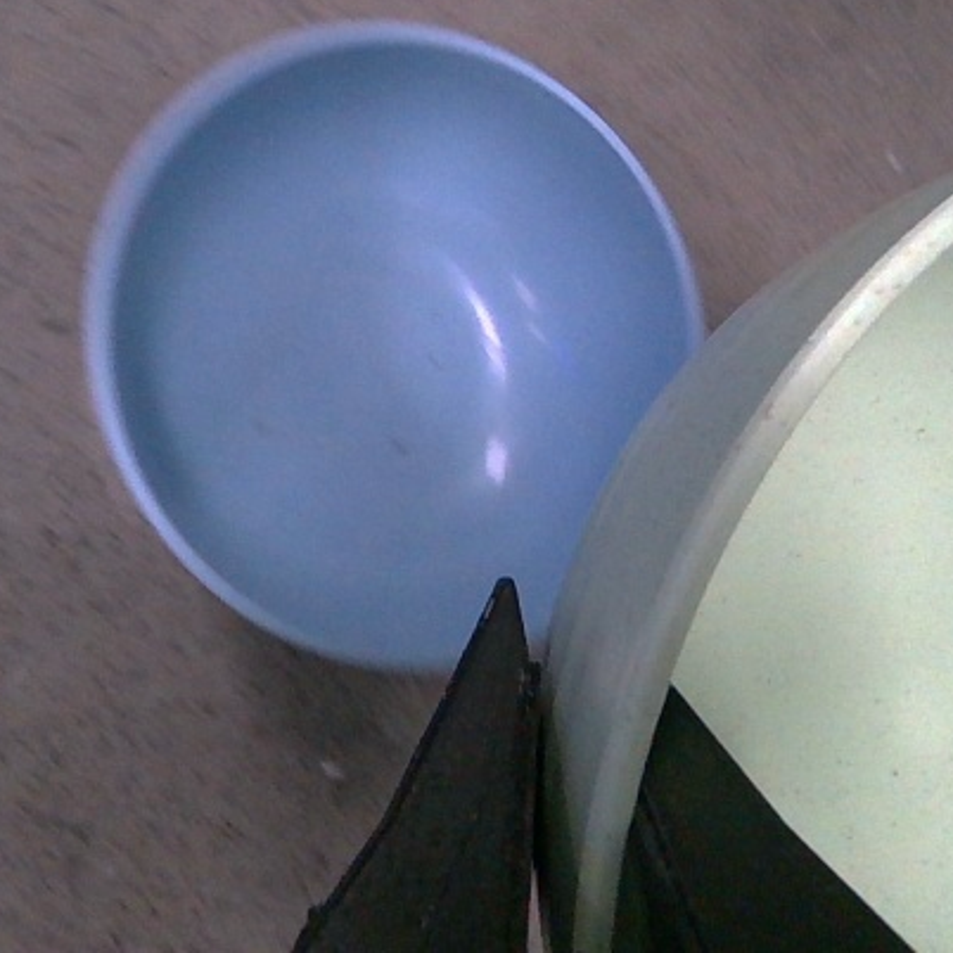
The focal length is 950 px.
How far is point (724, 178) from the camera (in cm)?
30.8
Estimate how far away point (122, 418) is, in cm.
18.3
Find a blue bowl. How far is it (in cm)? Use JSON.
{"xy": [394, 311], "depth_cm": 24.6}
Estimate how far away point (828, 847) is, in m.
0.136
